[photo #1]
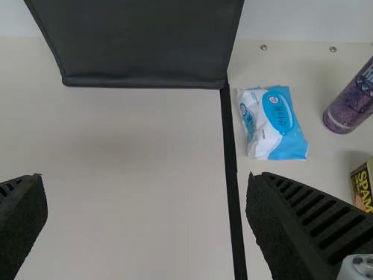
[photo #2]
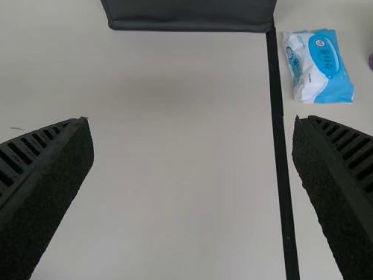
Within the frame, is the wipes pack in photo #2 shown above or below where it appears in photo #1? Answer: above
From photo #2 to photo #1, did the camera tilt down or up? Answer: up
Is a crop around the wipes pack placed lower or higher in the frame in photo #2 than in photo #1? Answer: higher
